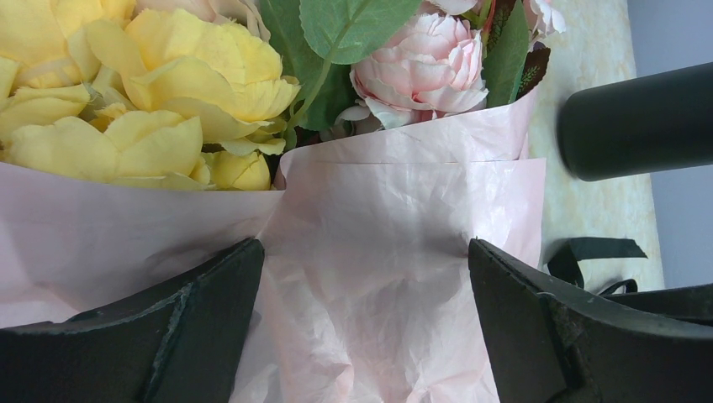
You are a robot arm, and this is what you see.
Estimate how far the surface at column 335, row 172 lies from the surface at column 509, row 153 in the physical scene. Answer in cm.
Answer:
Approx. 7.2 centimeters.
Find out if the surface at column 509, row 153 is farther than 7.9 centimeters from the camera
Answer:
Yep.
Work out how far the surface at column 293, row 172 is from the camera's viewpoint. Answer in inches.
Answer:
Approx. 5.0 inches.
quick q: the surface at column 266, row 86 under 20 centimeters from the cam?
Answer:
Yep.
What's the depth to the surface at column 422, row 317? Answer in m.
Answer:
Approx. 0.142 meters.
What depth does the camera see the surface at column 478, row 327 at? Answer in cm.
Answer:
Approx. 15.4 centimeters.
